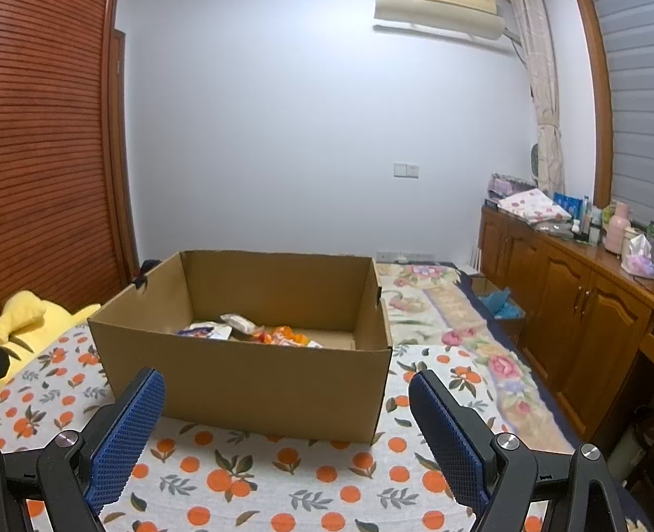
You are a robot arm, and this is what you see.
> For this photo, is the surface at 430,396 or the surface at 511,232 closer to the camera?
The surface at 430,396 is nearer.
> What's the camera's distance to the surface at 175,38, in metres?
Depth: 1.69 meters.
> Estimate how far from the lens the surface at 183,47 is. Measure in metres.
That's 1.72 meters.
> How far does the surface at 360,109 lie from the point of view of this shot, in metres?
Looks like 1.92 meters.
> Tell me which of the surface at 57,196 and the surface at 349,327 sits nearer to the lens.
The surface at 349,327 is closest.
